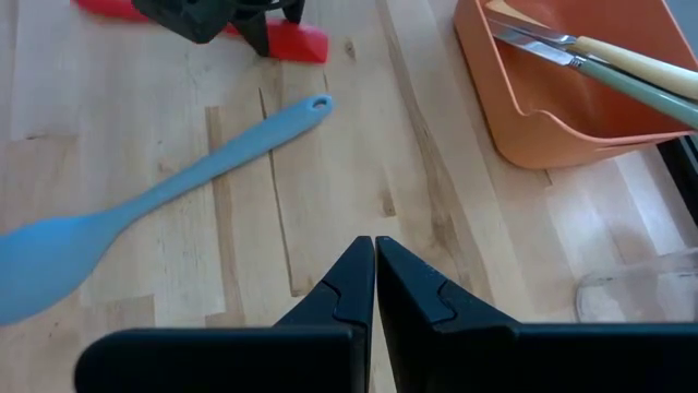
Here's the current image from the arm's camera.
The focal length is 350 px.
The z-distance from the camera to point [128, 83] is 27.4 cm.
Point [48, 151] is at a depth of 24.8 cm.
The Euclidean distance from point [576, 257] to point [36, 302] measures 38.2 cm.
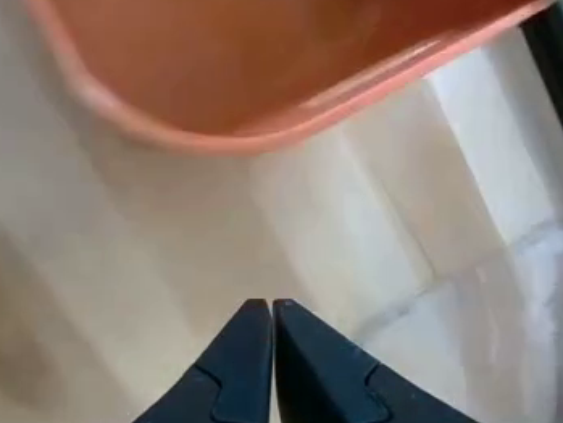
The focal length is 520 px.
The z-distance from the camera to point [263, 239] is 19.3 cm.
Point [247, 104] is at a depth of 18.7 cm.
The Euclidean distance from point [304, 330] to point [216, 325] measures 10.1 cm.
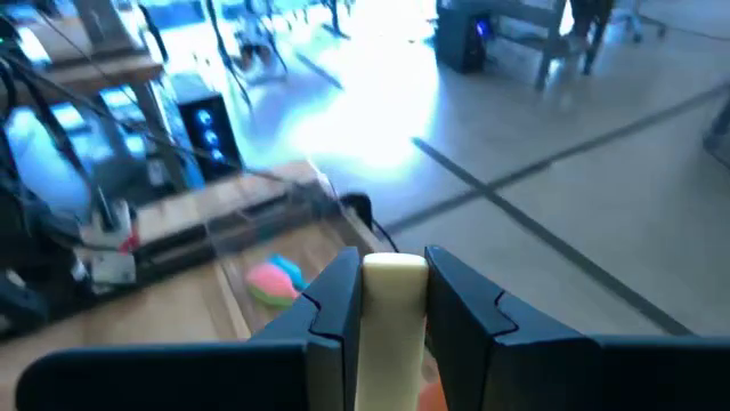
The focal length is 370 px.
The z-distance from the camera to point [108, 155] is 201.6 cm.
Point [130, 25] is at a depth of 122.9 cm.
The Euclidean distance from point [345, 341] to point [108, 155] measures 241.0 cm.
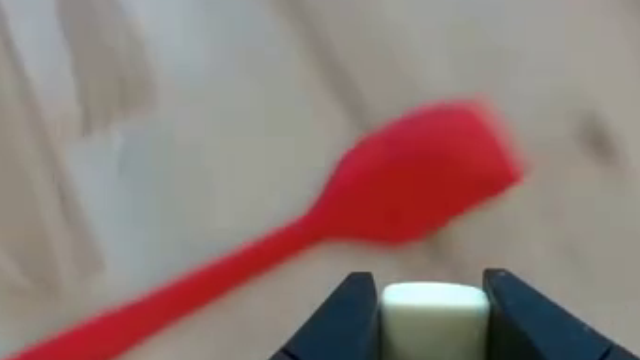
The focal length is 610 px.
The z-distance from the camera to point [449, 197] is 20.5 cm.
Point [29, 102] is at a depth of 23.8 cm.
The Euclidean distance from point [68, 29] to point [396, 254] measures 14.9 cm.
